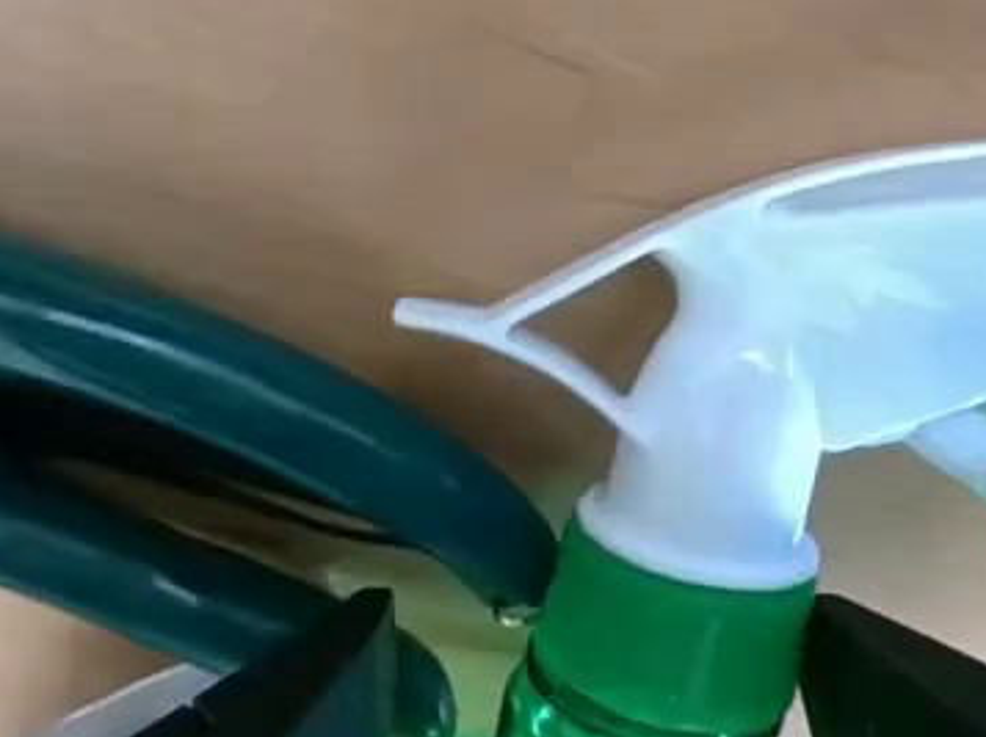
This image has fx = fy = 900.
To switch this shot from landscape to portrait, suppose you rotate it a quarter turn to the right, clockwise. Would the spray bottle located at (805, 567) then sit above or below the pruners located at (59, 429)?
below
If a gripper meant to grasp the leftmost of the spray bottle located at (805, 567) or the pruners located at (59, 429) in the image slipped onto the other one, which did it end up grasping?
the spray bottle
